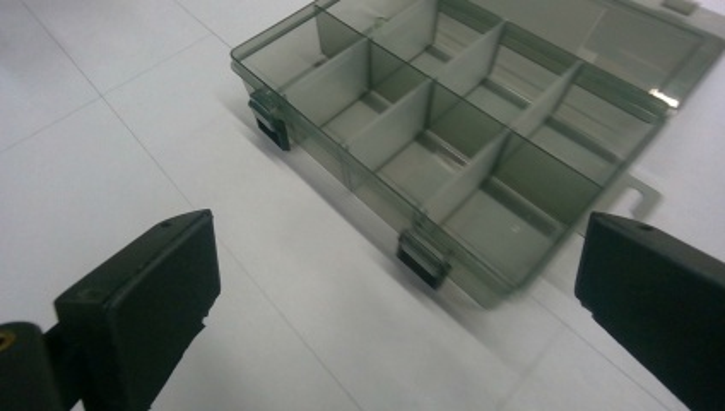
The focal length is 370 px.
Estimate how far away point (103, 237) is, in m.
0.20
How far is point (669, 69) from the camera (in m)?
0.25
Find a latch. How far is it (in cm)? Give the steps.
Position in the image: (421, 257)
Edges: (399, 237), (444, 277)
Span in pixels = sqrt((444 - 399)^2 + (277 - 237)^2) = 60 px
True span: about 2.6 cm
Distance = focal length * true span / span in pixels = 370 * 2.6 / 60 = 16.0 cm
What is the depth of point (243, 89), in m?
0.26
